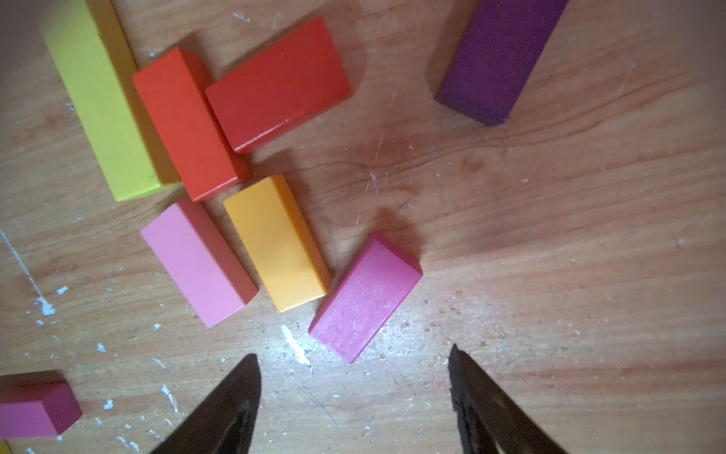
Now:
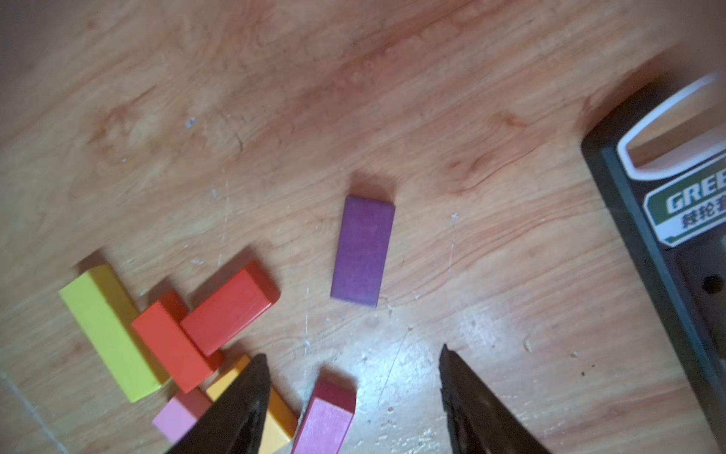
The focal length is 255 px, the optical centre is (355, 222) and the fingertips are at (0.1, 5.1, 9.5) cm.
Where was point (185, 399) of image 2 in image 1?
[190, 210]
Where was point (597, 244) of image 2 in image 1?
out of view
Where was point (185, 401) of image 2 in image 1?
[189, 213]
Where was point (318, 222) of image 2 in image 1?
out of view
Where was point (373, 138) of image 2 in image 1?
out of view
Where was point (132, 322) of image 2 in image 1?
[134, 79]
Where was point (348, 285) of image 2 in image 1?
[467, 91]
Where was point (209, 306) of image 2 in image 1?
[246, 77]
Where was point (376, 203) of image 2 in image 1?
out of view
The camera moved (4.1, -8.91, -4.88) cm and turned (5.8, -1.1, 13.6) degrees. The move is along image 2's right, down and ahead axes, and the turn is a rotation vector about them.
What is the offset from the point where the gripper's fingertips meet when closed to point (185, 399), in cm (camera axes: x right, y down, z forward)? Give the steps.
In image 1: (190, 210)
Lens distortion: small, but non-square pixels can throw off triangulation
Estimated depth ≈ 18.1 cm
Right of the camera ≈ -12.1 cm
Down from the camera ≈ 11.7 cm
From the fingertips = (right, down, depth) − fingertips = (-12.1, 11.7, 18.1) − (0.1, 5.1, 9.5) = (-12.2, 6.6, 8.6) cm
Is that point where the fingertips would close? no
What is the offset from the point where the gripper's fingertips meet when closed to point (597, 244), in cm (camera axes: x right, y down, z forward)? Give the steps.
In image 1: out of view, so can't triangulate
Estimated depth ≈ 14.9 cm
Right of the camera = (x − centre x) × depth / focal length = (597 − 355) × 14.9 / 255 = 14.1 cm
Down from the camera = (y − centre y) × depth / focal length = (244 − 222) × 14.9 / 255 = 1.3 cm
From the fingertips = (right, down, depth) − fingertips = (14.1, 1.3, 14.9) − (0.1, 5.1, 9.5) = (14.0, -3.8, 5.4) cm
Is that point where the fingertips would close? no
